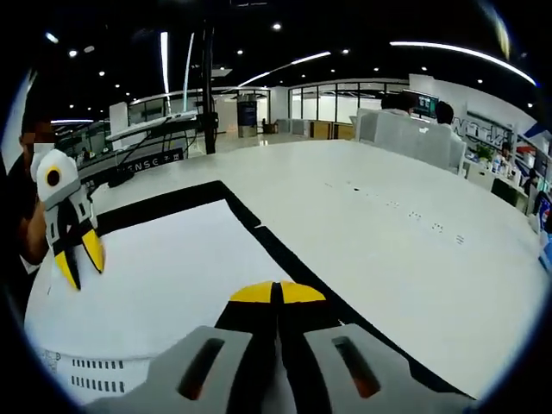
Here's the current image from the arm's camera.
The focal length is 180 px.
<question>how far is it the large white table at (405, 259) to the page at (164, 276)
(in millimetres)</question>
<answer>The distance is about 228 mm.</answer>
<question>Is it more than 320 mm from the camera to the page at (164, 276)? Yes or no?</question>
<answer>No</answer>
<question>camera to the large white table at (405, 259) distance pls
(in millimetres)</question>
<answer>It's about 142 mm away.</answer>
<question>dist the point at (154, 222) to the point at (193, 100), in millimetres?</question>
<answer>Estimated: 6170 mm.</answer>
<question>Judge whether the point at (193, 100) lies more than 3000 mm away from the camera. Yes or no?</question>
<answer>Yes</answer>
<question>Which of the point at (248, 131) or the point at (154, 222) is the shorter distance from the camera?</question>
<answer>The point at (154, 222) is in front.</answer>
